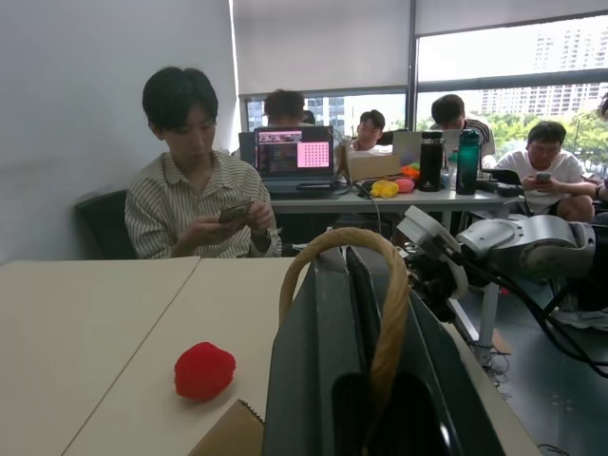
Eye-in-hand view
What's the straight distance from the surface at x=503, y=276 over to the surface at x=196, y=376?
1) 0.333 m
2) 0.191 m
1
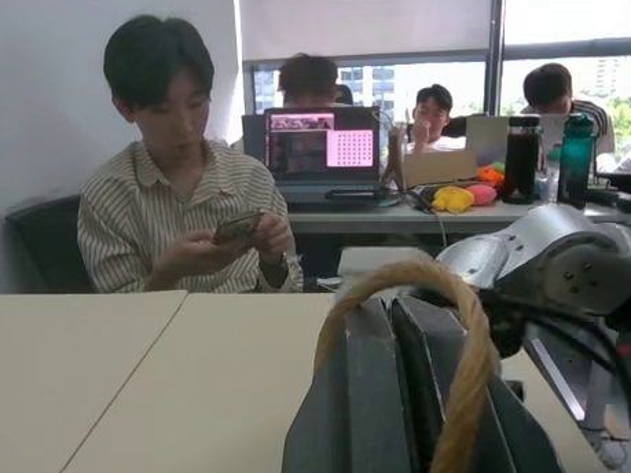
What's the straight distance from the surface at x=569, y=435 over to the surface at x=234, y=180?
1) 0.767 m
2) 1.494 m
1
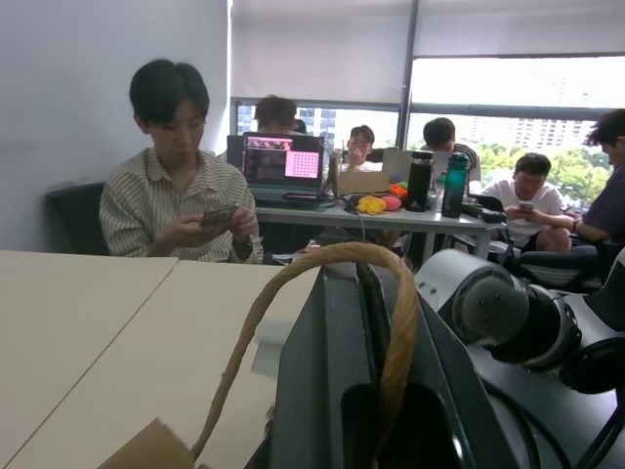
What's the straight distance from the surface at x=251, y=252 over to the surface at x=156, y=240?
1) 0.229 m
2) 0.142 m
1
